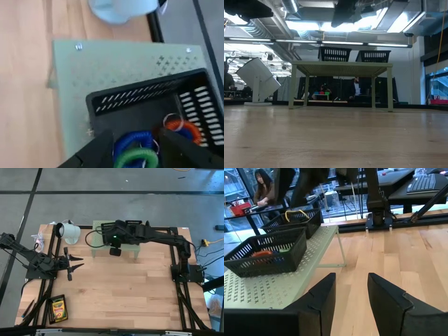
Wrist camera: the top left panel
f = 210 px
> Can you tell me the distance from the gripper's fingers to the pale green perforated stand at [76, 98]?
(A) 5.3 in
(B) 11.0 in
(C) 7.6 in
A
